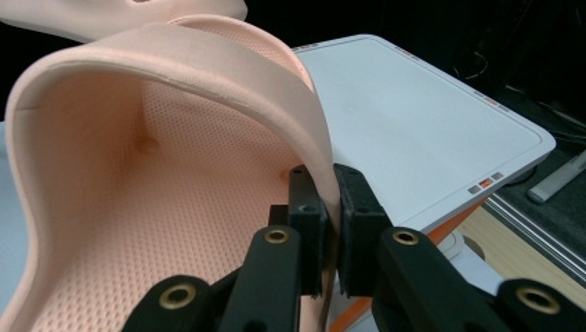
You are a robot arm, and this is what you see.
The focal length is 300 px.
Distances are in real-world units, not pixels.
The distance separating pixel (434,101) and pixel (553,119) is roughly 1979 mm.
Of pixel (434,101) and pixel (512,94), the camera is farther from pixel (512,94).
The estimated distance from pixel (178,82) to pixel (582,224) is 1678 mm.
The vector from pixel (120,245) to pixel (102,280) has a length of 21 mm.
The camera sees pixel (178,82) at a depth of 78 mm.
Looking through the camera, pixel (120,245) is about 153 mm away.
